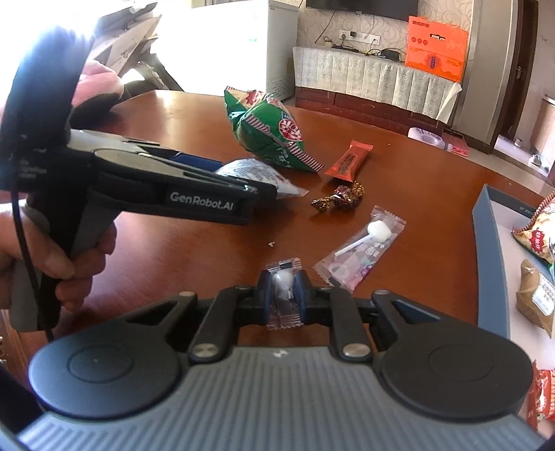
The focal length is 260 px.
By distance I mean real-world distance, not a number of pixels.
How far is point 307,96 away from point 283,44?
0.488 metres

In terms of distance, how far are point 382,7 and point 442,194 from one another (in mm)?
2063

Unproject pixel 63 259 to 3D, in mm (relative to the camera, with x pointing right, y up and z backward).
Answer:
(-121, -25, -103)

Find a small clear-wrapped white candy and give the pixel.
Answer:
(283, 282)

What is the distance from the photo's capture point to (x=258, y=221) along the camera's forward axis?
0.238 metres

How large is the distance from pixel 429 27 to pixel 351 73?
68.0 cm

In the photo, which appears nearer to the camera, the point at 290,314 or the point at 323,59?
the point at 290,314

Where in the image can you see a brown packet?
(536, 298)

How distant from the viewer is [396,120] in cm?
165.2

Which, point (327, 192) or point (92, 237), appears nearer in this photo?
point (92, 237)

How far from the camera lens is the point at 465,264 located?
19.9 centimetres

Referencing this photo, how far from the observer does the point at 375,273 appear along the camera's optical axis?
7.67 inches

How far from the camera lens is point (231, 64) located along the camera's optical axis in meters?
1.760

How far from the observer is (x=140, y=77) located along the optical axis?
48.68 inches

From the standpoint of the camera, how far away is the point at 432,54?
1.235 metres

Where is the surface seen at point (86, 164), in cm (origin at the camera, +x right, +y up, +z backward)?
(-8.7, 2.2, -8.8)

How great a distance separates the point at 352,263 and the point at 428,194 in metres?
0.169

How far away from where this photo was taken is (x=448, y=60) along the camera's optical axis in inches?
46.69

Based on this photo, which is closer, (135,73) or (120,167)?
(120,167)
